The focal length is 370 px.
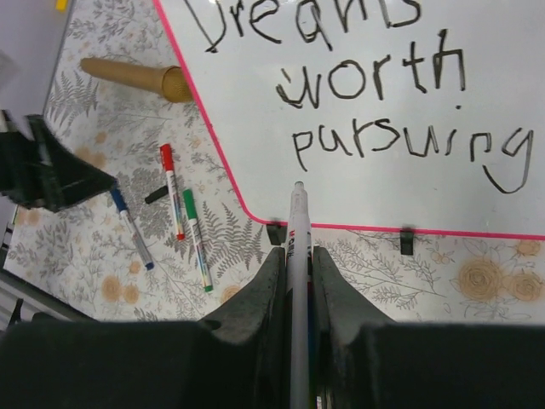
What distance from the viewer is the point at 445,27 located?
0.244m

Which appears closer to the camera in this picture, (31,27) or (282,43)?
(282,43)

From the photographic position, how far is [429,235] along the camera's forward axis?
38.2 centimetres

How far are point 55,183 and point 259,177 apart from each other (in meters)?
0.213

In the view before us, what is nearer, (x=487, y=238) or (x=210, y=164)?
(x=487, y=238)

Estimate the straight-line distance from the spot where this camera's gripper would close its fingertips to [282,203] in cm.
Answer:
26.2

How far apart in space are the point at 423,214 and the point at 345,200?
3.07 inches

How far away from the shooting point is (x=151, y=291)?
21.18 inches

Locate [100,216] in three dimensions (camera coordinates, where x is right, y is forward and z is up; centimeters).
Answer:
(-26.7, 59.6, -1.8)

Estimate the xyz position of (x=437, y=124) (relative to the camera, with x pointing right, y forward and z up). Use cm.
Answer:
(13.3, 28.9, 6.5)

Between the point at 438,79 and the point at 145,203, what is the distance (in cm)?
43.7

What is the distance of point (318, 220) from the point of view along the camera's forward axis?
0.407 m

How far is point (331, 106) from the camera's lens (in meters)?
0.313

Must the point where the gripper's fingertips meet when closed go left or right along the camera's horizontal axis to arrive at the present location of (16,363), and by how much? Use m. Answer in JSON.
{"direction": "left", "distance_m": 0.033}

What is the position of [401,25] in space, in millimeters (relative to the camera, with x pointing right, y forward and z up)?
(91, 254, 126)

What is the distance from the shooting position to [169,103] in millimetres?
558

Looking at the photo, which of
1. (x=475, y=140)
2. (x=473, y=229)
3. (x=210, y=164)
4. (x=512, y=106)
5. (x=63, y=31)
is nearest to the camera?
(x=512, y=106)

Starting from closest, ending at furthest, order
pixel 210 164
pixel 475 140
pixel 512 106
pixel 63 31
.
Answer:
1. pixel 512 106
2. pixel 475 140
3. pixel 210 164
4. pixel 63 31

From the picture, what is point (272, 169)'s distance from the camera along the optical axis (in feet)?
1.258

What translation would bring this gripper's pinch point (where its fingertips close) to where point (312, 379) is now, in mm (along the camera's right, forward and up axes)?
(-1, -60, -23)

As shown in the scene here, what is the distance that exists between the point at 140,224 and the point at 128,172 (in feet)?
0.278

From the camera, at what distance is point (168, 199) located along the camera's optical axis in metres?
0.541

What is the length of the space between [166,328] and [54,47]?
2.697 feet

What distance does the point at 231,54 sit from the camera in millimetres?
312

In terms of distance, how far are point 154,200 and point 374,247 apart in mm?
321

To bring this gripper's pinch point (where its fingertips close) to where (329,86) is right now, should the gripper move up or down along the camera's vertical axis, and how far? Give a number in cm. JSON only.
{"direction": "up", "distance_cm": 11.7}

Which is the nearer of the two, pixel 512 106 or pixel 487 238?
pixel 512 106
